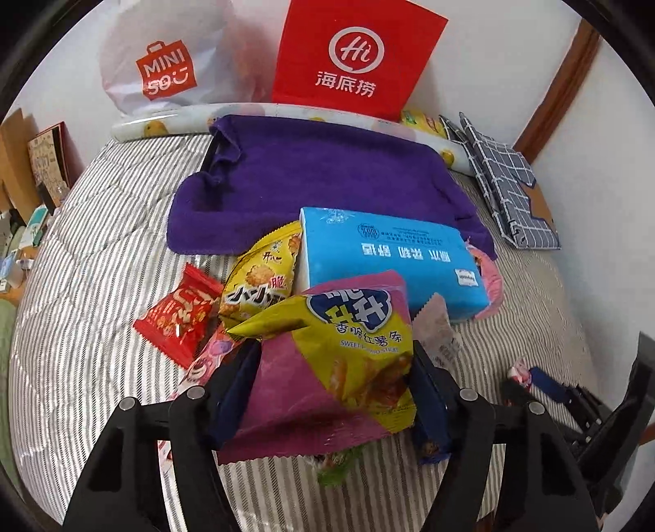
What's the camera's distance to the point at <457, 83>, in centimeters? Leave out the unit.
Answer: 39.8
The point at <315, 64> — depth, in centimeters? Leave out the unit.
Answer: 28.0
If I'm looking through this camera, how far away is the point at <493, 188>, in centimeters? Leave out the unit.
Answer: 36.0
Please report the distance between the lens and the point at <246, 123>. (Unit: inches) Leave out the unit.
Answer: 11.2
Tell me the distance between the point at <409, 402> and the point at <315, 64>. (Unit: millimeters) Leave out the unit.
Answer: 430
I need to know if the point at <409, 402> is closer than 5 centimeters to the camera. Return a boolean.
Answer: false
